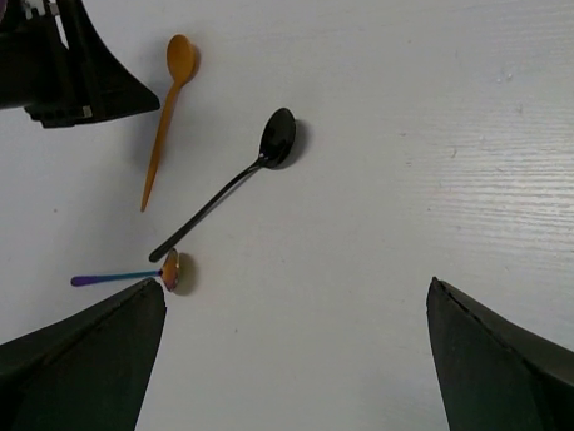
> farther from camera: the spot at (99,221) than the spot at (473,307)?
Yes.
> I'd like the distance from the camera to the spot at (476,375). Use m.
0.101 metres.
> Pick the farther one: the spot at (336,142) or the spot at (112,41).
The spot at (112,41).
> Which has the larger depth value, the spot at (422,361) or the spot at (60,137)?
The spot at (60,137).
